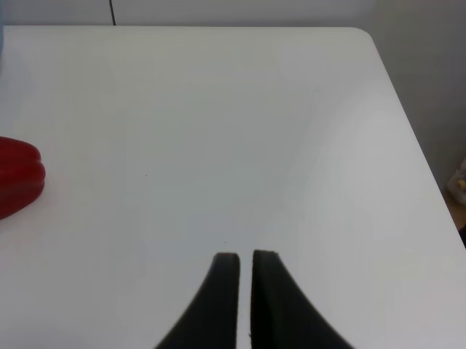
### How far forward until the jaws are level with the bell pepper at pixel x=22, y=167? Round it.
0.31 metres

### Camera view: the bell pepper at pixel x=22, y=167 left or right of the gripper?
Left

